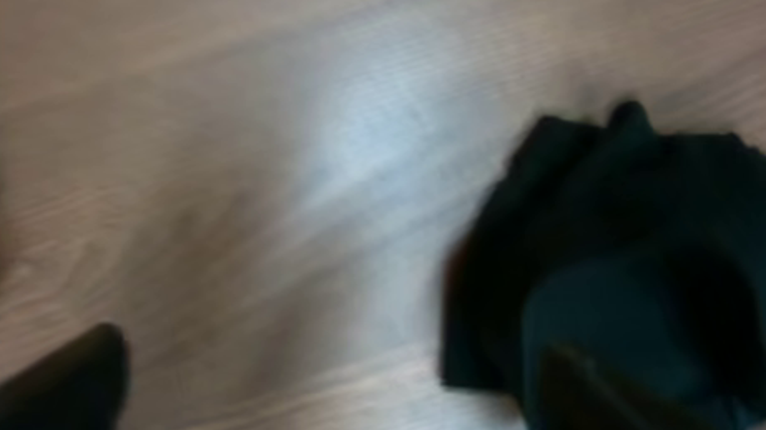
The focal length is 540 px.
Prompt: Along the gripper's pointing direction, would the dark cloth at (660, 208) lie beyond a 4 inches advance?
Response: Yes.

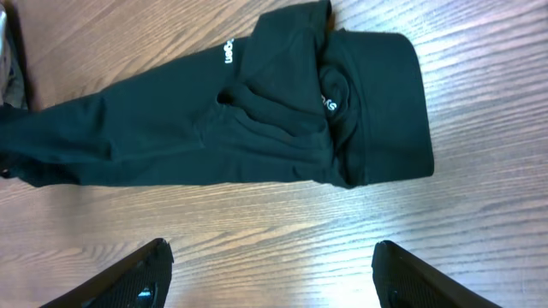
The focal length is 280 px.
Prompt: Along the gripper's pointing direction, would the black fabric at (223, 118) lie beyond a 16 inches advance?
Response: No.

